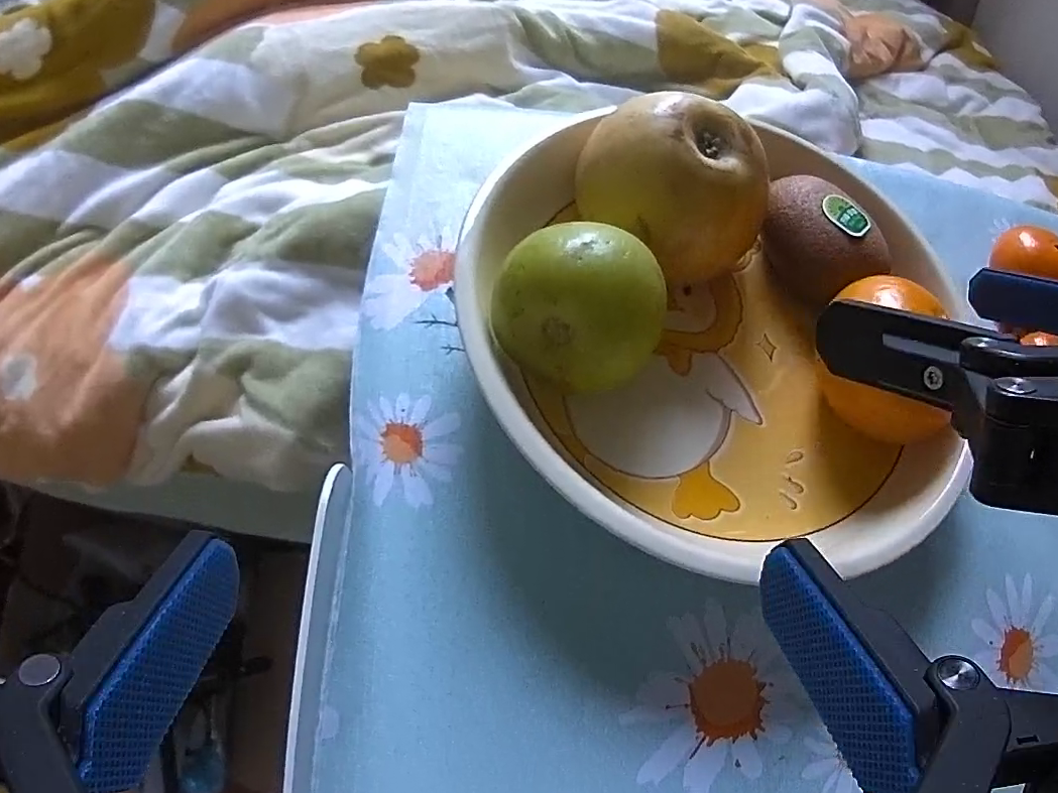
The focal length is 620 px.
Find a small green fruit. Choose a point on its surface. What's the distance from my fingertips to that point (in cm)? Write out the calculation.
Where the fingertips would meet: at (500, 523), depth ≈ 13.1 cm
Small green fruit: at (582, 297), depth ≈ 17.0 cm
Forward = object depth - fingertip depth = 17.0 - 13.1 = 3.9 cm
Right of the fingertips ≈ 2.3 cm
Down from the fingertips ≈ -5.2 cm
Straight-line distance = sqrt(forward^2 + right^2 + down^2) = sqrt(3.9^2 + 2.3^2 + (-5.2)^2) = 6.9 cm
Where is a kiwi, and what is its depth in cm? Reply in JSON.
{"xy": [822, 243], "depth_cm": 20.6}
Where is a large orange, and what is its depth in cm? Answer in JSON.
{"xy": [885, 415], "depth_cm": 16.8}
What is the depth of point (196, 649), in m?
0.09
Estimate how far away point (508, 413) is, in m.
0.17
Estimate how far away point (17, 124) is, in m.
0.49
